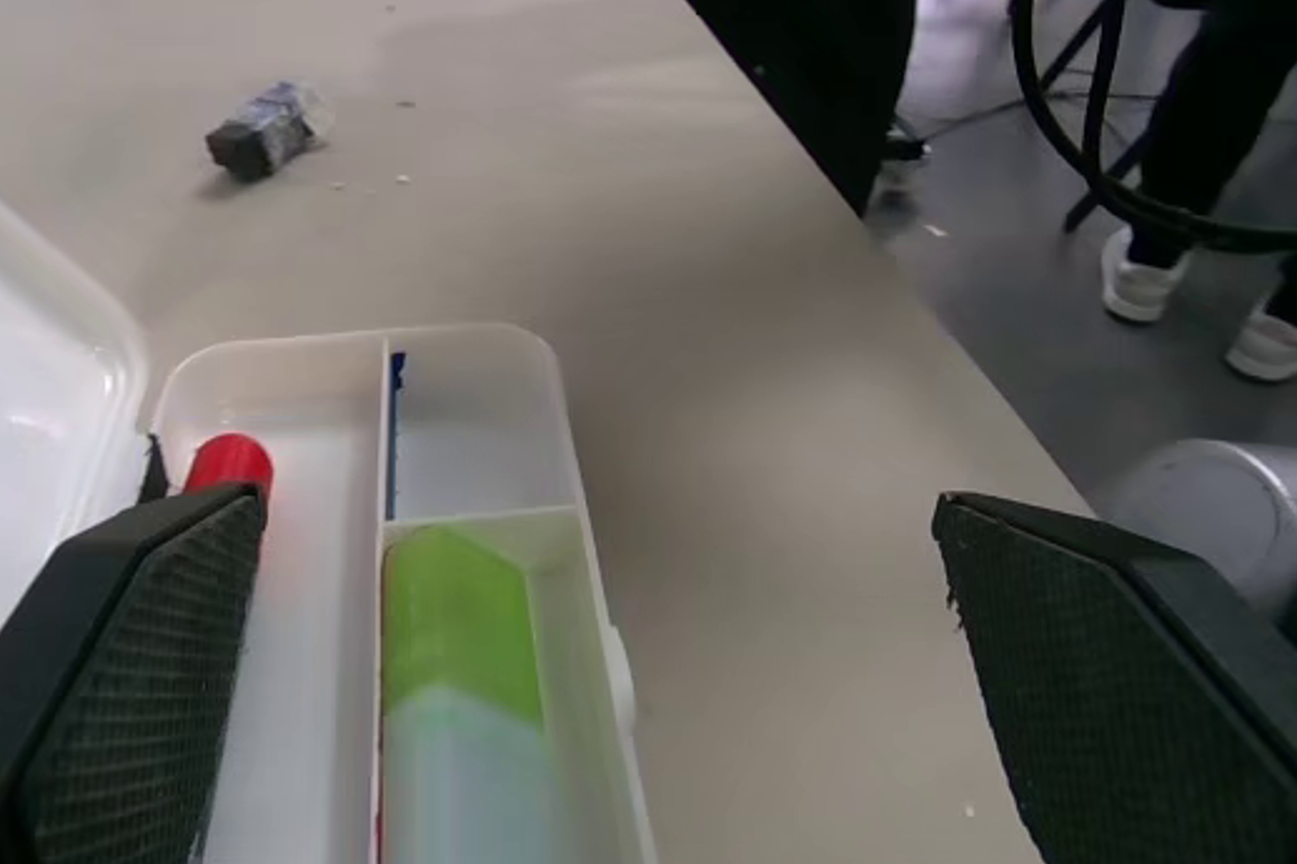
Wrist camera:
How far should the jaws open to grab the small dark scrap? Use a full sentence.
The width across the small dark scrap works out to 2.4cm.

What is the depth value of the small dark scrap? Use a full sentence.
The depth at the small dark scrap is 31.7cm.

